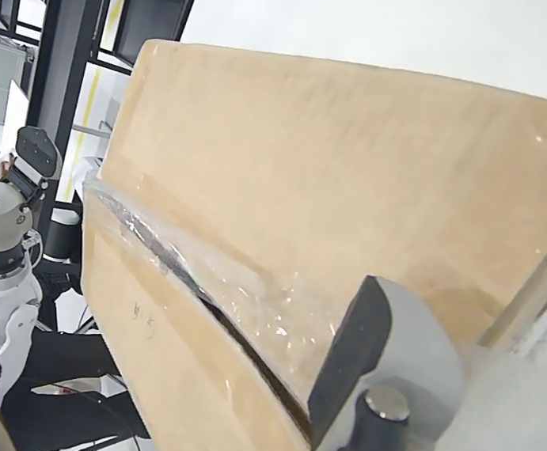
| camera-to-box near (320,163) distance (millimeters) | 159 |
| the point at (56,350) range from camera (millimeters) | 855 |
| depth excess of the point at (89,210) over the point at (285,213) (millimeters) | 151 |
